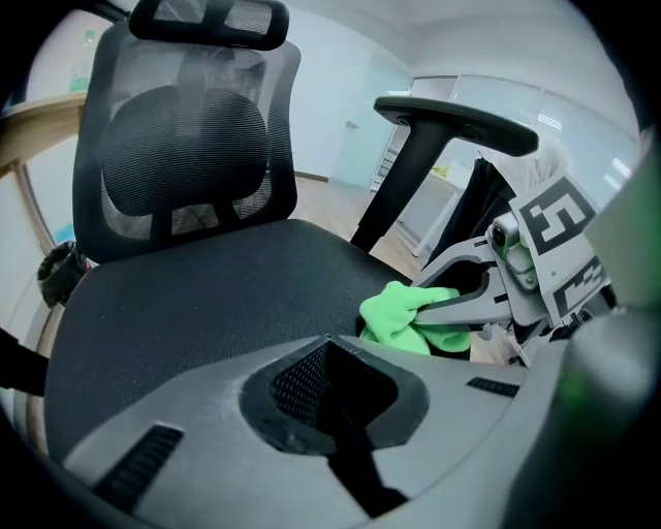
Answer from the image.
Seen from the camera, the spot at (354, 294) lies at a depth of 7.3 inches.
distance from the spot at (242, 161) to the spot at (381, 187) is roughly 10.8 inches
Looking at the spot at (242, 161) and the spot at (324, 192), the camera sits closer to the spot at (242, 161).
